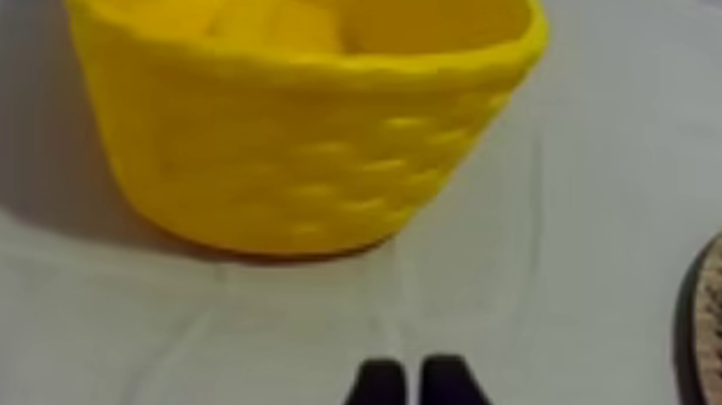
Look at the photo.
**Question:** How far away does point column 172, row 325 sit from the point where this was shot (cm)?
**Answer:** 34.4 cm

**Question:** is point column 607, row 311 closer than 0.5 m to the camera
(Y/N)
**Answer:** Y

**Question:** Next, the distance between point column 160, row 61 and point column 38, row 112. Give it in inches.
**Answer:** 6.1 in

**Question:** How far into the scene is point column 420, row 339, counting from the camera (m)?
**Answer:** 0.370 m

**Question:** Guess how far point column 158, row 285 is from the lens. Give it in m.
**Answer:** 0.356 m

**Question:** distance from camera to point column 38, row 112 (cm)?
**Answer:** 41.4 cm

